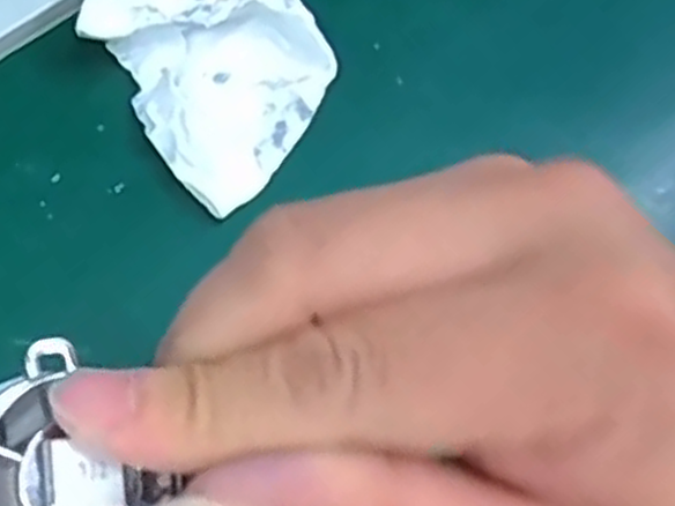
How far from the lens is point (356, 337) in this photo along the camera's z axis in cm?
13.6

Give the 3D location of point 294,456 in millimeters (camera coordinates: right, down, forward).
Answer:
(-7, 29, 133)

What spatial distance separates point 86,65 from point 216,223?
7.7 cm

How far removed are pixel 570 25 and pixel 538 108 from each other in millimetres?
36

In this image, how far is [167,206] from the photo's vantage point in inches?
11.54

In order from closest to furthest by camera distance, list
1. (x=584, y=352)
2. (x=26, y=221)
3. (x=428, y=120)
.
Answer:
(x=584, y=352) < (x=26, y=221) < (x=428, y=120)

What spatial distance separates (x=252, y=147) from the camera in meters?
0.306

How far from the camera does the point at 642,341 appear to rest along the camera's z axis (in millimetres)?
132

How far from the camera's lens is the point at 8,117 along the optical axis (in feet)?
0.978

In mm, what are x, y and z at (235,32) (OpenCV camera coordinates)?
(-35, -76, 309)

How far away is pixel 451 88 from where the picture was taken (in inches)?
12.84

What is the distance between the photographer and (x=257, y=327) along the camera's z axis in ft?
0.470

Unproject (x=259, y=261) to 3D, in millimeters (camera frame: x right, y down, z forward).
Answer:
(-12, 1, 142)

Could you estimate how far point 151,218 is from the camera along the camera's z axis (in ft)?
0.953

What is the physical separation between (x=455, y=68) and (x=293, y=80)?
0.194 feet

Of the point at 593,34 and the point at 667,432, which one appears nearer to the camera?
the point at 667,432

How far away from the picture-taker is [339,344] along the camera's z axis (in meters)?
0.136

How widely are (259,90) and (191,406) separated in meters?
0.191

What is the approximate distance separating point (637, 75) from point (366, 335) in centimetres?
24.7

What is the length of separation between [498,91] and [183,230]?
12.3cm

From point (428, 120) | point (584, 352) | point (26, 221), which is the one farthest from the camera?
point (428, 120)

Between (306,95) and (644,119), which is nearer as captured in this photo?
(306,95)

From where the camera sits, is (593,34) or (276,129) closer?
(276,129)
